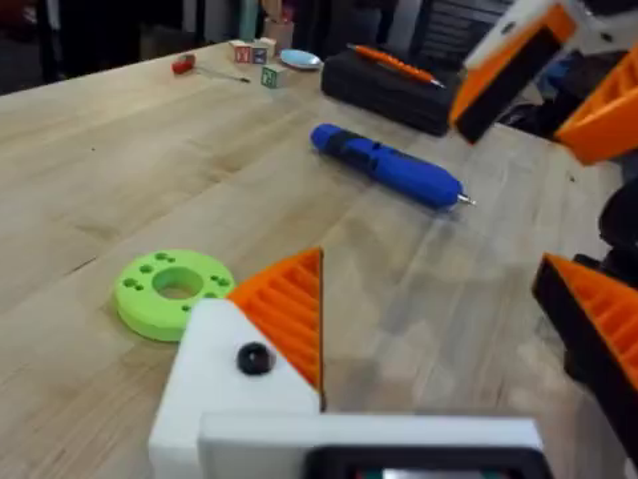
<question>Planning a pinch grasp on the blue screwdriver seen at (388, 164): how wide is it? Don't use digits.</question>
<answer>Four centimetres</answer>
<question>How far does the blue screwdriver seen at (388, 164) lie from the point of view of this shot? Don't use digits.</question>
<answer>Fifty-eight centimetres</answer>
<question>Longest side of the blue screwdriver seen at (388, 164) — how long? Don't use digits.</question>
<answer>Twenty-two centimetres</answer>
